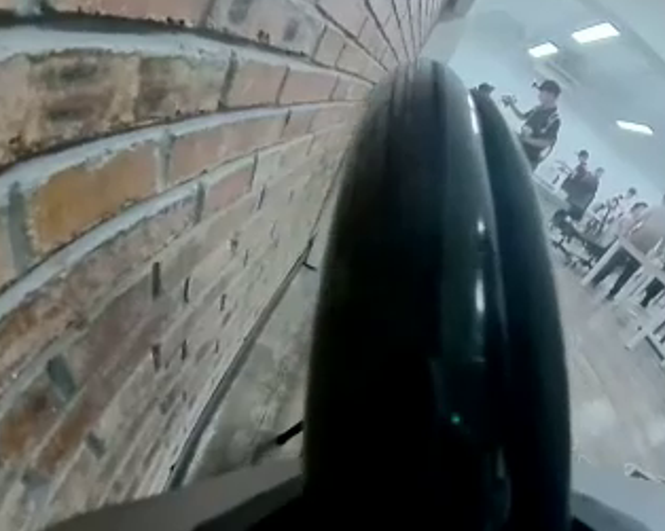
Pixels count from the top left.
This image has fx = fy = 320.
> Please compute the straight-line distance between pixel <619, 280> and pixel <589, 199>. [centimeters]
Roughly 115.6 centimeters.
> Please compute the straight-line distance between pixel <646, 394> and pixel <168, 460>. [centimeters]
Roughly 302.6 centimeters.
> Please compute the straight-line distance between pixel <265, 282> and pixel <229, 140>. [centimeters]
Roughly 54.7 centimeters.
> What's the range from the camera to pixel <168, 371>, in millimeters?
Roughly 408 millimeters.
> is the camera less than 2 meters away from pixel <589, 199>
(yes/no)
No.
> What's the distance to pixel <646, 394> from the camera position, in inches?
Roughly 62.9 inches.
